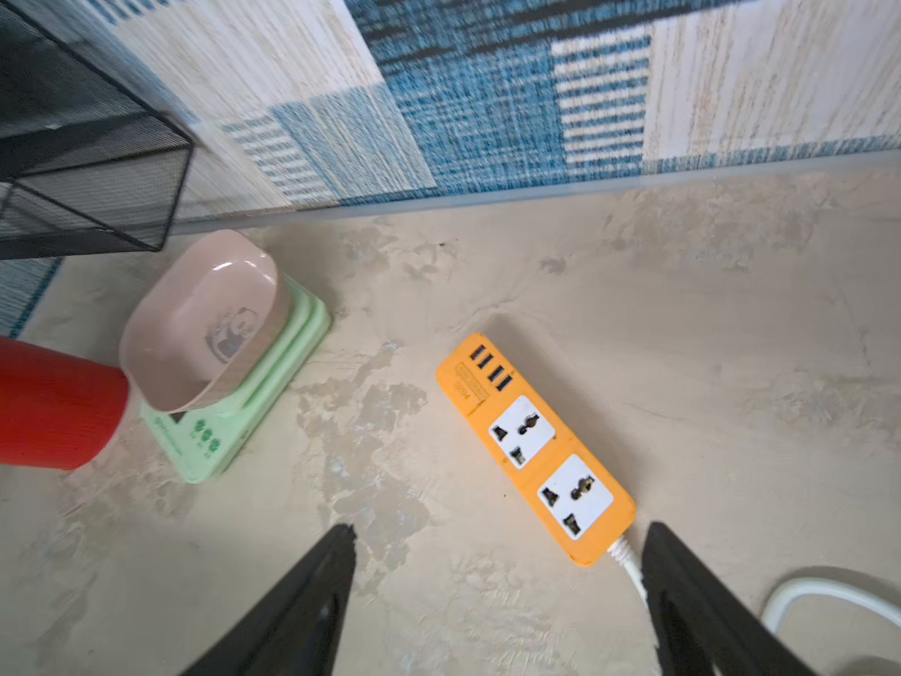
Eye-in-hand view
Q1. Lateral offset direction of the orange power strip at column 581, row 503 relative to the TCP: left or right?
A) right
B) left
A1. A

Q2. Still short of the scale at column 203, row 437 after the jaws advance 100 millimeters straight ahead?
A) Yes
B) No
A2. A

Q3. With respect to the gripper, is the scale at column 203, row 437 located on the left or on the right?
A) right
B) left
A3. B

Q4. How far does the hand have to reach forward to get level with the orange power strip at column 581, row 503?
A) 49 millimeters
B) 23 millimeters
C) 102 millimeters
A4. C

